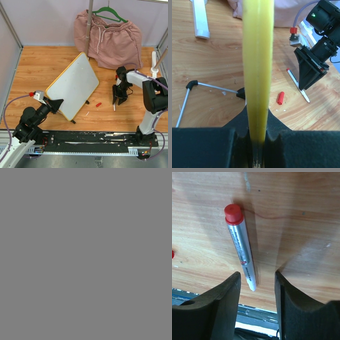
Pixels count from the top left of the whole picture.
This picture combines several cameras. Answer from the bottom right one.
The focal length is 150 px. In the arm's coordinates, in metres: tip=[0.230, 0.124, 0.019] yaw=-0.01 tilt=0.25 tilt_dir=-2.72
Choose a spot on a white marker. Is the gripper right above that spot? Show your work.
White marker: pixel (241, 247)
Going straight down, the gripper lands at: (259, 270)
Gap right in the picture: about -0.009 m
Gap up in the picture: about 0.047 m
Picture right, in the arm's axes = (cos(yaw), sin(yaw)) = (cos(-0.01), sin(-0.01)) = (1.000, -0.010)
Picture up, in the arm's axes = (-sin(yaw), cos(yaw)) = (0.010, 1.000)
Move = gap right * picture right + gap up * picture up = -0.009 * (1.000, -0.010) + 0.047 * (0.010, 1.000) = (-0.009, 0.047) m
Goal = tip + move = (0.230, 0.124) + (-0.009, 0.047) = (0.221, 0.171) m
Length of the move = sqrt((-0.009)^2 + 0.047^2) = 0.048 m
Lined up (within 0.02 m)? 0.048 >= 0.02, so no
